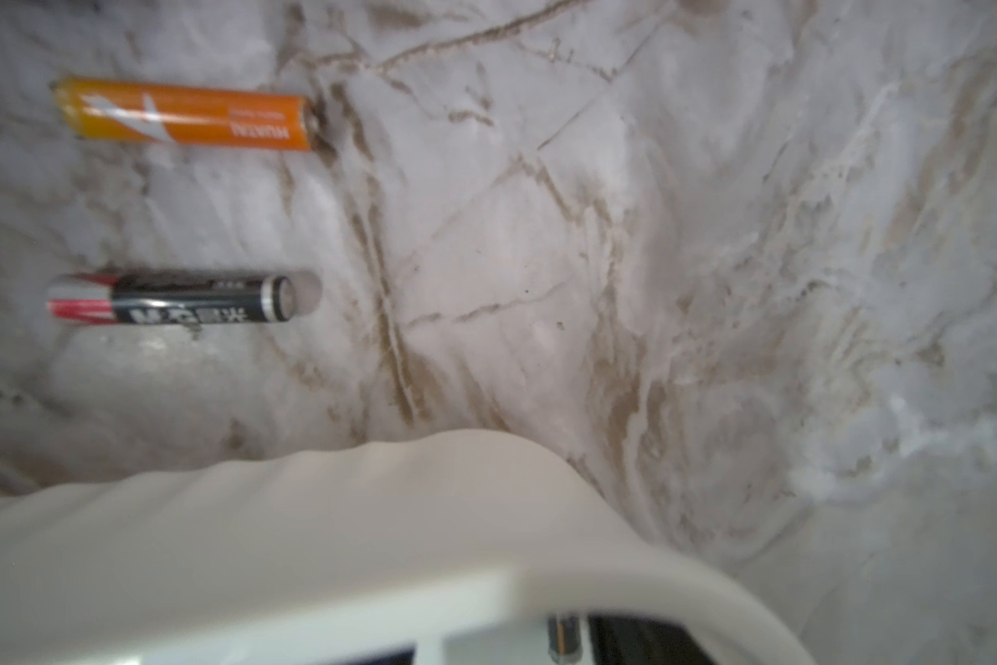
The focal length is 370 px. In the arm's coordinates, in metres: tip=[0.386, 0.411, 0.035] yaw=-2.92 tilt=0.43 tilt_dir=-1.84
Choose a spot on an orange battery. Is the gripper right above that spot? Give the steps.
Orange battery: at (111, 109)
Spot straight below the gripper: (497, 512)
Error right in the image ≈ -0.079 m
Error up in the image ≈ 0.092 m
Image right, in the arm's axes = (cos(yaw), sin(yaw)) = (cos(-2.92), sin(-2.92)) = (-0.976, -0.220)
Image up, in the arm's axes = (-sin(yaw), cos(yaw)) = (0.220, -0.976)
Move = error right × image right + error up × image up = -0.079 × (-0.976, -0.220) + 0.092 × (0.220, -0.976) = (0.097, -0.072) m
Target = tip + move = (0.386, 0.411) + (0.097, -0.072) = (0.483, 0.339) m
Distance to move = √(0.097² + (-0.072)²) = 0.121 m
Lined up (within 0.02 m)? 0.121 ≥ 0.02, so no
